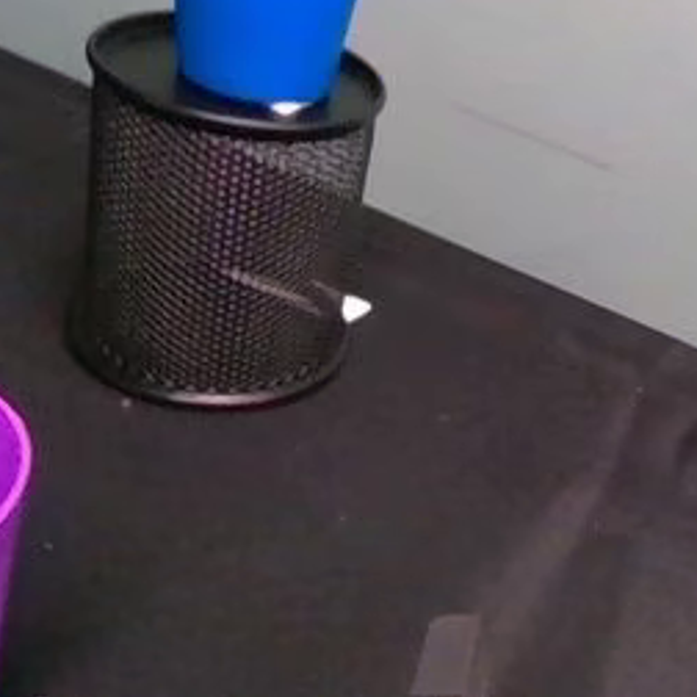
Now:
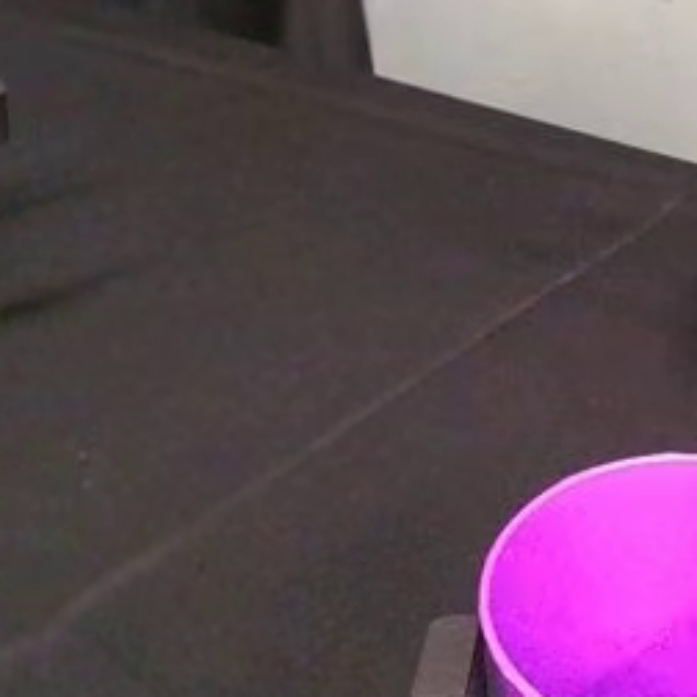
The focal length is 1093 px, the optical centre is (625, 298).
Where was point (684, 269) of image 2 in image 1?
[69, 202]
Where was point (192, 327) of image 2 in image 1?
out of view
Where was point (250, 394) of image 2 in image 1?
out of view
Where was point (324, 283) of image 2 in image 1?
out of view
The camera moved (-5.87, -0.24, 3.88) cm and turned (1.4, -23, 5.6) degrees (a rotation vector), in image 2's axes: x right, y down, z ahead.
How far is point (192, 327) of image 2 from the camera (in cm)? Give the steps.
Match in image 1: out of view, so can't triangulate
Depth by eye ≈ 38.7 cm
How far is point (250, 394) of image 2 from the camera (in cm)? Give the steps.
Match in image 1: out of view, so can't triangulate
Depth by eye ≈ 35.3 cm
